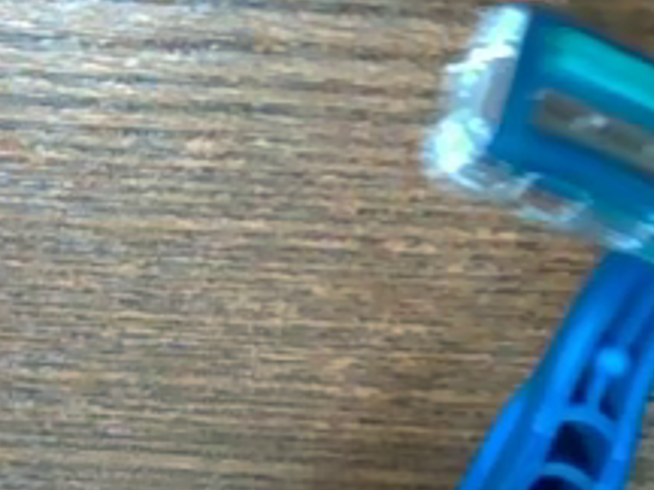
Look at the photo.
<question>Give me the depth of the spot at (307, 400).</question>
<answer>Looks like 0.086 m.</answer>
<question>Give me the range from the camera to the spot at (358, 198).</question>
<answer>About 0.078 m from the camera.</answer>
<question>Report the depth value at the spot at (31, 261).</question>
<answer>Around 0.084 m.</answer>
<question>At what distance from the camera does the spot at (567, 461) appear?</question>
<answer>Roughly 0.081 m.</answer>
<question>Does the spot at (631, 279) fall at a range of less than 0.05 m from the camera?</question>
<answer>No</answer>
<question>the depth at the spot at (537, 77)?</question>
<answer>Roughly 0.068 m.</answer>
